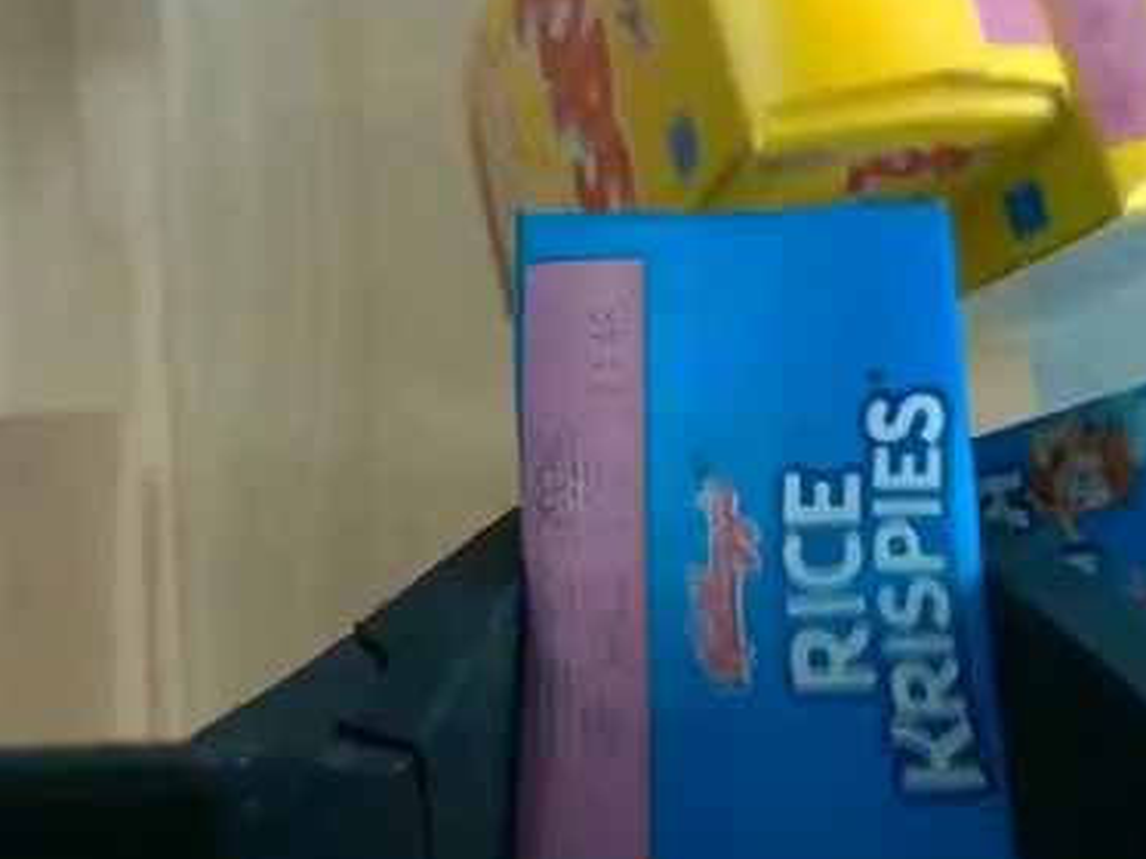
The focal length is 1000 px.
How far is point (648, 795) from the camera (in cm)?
7.8
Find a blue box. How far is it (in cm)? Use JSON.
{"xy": [762, 774], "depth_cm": 7.8}
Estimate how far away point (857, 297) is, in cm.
8.9
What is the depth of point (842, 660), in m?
0.081
